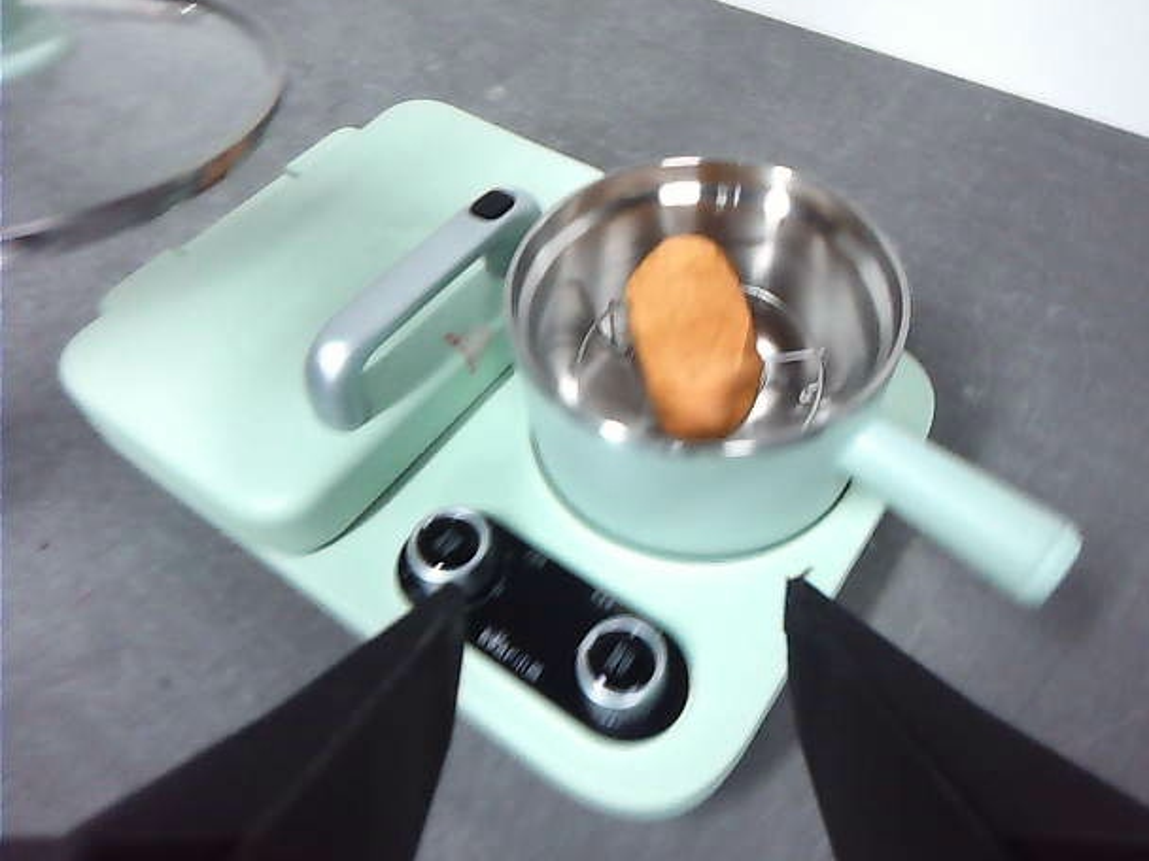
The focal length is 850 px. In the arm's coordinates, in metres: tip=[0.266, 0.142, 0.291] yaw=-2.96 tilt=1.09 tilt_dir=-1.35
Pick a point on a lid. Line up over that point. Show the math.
Lid: pixel (186, 371)
Going straight down, the gripper lands: below the image
Gap right in the image ~ -0.206 m
Gap up in the image ~ 0.202 m
Image right, in the arm's axes = (cos(yaw), sin(yaw)) = (cos(-2.96), sin(-2.96)) = (-0.984, -0.181)
Image up, in the arm's axes = (-sin(yaw), cos(yaw)) = (0.181, -0.984)
Move = gap right * image right + gap up * image up = -0.206 * (-0.984, -0.181) + 0.202 * (0.181, -0.984) = (0.239, -0.161) m
Goal = tip + move = (0.266, 0.142) + (0.239, -0.161) = (0.505, -0.019) m
Distance to move = sqrt(0.239**2 + (-0.161)**2) = 0.288 m
Lined up before moving (within 0.02 m)? 0.288 >= 0.02, so no
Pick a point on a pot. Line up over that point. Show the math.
Pot: pixel (824, 284)
Going straight down, the gripper lands: below the image
Gap right in the image ~ 0.074 m
Gap up in the image ~ 0.211 m
Image right, in the arm's axes = (cos(yaw), sin(yaw)) = (cos(-2.96), sin(-2.96)) = (-0.984, -0.181)
Image up, in the arm's axes = (-sin(yaw), cos(yaw)) = (0.181, -0.984)
Move = gap right * image right + gap up * image up = 0.074 * (-0.984, -0.181) + 0.211 * (0.181, -0.984) = (-0.035, -0.221) m
Goal = tip + move = (0.266, 0.142) + (-0.035, -0.221) = (0.231, -0.079) m
Distance to move = sqrt((-0.035)**2 + (-0.221)**2) = 0.224 m
Lined up before moving (within 0.02 m)? 0.224 >= 0.02, so no
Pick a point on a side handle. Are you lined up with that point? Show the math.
Side handle: pixel (484, 229)
Going straight down, the gripper lands: below the image
Gap right in the image ~ -0.069 m
Gap up in the image ~ 0.243 m
Image right, in the arm's axes = (cos(yaw), sin(yaw)) = (cos(-2.96), sin(-2.96)) = (-0.984, -0.181)
Image up, in the arm's axes = (-sin(yaw), cos(yaw)) = (0.181, -0.984)
Move = gap right * image right + gap up * image up = -0.069 * (-0.984, -0.181) + 0.243 * (0.181, -0.984) = (0.112, -0.227) m
Goal = tip + move = (0.266, 0.142) + (0.112, -0.227) = (0.378, -0.085) m
Distance to move = sqrt(0.112**2 + (-0.227)**2) = 0.253 m
Lined up (within 0.02 m)? 0.253 >= 0.02, so no
